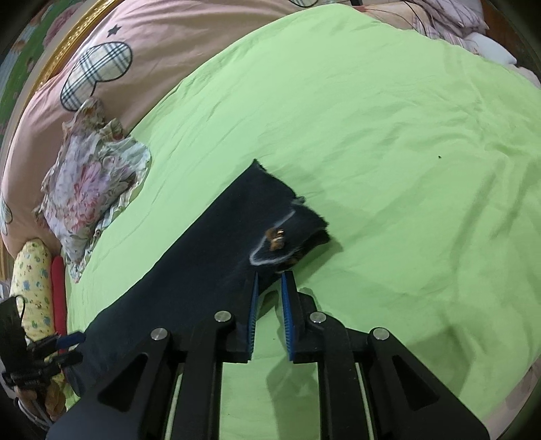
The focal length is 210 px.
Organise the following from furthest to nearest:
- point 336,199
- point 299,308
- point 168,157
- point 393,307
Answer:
point 168,157 > point 336,199 > point 393,307 > point 299,308

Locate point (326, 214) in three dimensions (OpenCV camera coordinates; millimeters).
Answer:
(45, -7, 158)

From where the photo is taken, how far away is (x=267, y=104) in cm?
24.9

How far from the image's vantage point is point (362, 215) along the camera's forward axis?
14.4 centimetres

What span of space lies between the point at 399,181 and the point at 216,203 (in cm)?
15.7

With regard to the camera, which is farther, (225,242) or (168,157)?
(168,157)

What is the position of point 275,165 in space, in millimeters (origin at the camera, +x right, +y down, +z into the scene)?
(7, -58, 204)

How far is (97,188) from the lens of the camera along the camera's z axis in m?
0.336

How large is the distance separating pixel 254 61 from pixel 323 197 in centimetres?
33.2

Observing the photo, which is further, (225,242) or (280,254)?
(225,242)

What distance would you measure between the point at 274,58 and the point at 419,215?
353 millimetres

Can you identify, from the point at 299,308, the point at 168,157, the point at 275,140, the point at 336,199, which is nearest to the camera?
the point at 299,308

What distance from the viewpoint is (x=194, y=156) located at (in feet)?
0.936

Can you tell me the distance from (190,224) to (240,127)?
143mm

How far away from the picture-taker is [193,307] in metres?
0.168

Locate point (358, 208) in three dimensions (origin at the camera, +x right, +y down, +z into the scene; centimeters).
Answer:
(6.8, -1.1, 14.7)

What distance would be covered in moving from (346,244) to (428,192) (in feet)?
0.253

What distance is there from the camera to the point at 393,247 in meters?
0.123

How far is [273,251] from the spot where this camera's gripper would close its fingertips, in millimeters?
19

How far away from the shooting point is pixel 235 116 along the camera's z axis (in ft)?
0.890

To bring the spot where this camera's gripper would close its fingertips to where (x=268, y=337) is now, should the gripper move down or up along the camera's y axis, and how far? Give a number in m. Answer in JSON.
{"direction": "down", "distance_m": 0.050}

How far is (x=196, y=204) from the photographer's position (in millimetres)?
240

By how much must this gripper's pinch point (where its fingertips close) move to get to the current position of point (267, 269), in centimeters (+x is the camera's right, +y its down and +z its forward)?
(-0.2, -0.7, 0.5)

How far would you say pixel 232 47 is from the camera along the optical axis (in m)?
0.338

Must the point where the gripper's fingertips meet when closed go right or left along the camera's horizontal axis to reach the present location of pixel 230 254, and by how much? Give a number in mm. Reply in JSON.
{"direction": "left", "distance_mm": 32}

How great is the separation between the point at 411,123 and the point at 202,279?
24.3 centimetres
